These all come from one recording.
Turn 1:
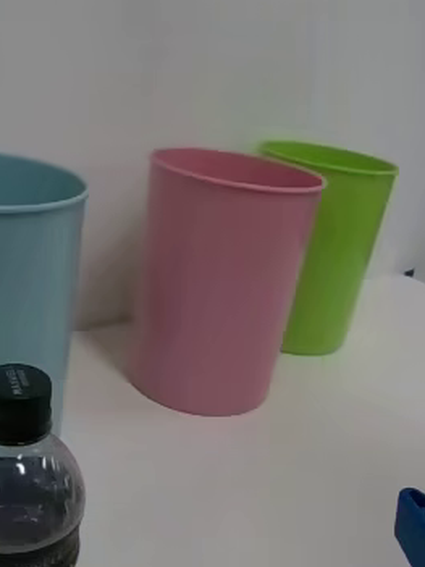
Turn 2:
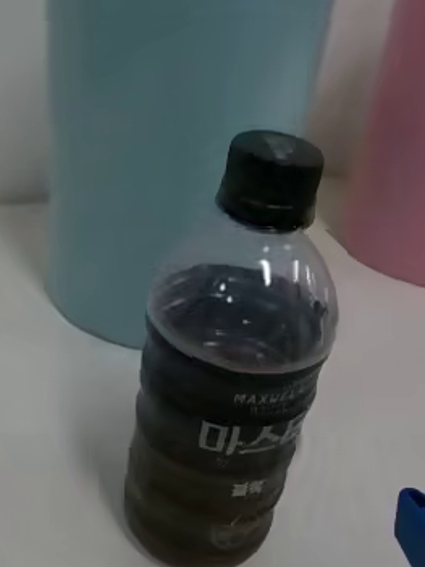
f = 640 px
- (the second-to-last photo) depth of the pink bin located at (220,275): 21.5 inches.
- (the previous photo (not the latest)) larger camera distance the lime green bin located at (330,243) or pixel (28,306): The lime green bin located at (330,243).
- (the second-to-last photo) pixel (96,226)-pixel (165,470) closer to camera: Pixel (165,470).
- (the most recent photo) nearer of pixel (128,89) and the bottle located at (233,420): The bottle located at (233,420).
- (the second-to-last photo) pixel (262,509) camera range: 18.5 inches.
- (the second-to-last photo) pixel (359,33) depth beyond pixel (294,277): 10.0 inches.
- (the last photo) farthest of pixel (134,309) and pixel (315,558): Pixel (134,309).
